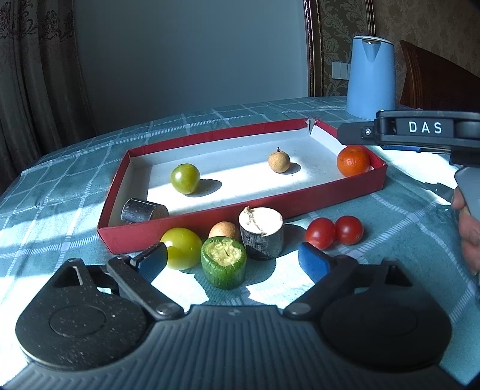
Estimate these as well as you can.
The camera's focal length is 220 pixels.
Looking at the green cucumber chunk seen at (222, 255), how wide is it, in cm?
approximately 3.1 cm

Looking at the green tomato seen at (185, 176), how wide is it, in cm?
approximately 3.4 cm

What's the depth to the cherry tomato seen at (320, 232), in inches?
approximately 6.7 in

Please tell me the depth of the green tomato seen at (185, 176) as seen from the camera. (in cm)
approximately 24.4 cm

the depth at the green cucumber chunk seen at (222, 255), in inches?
approximately 6.0 in

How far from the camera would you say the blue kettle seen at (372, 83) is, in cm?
approximately 44.1 cm

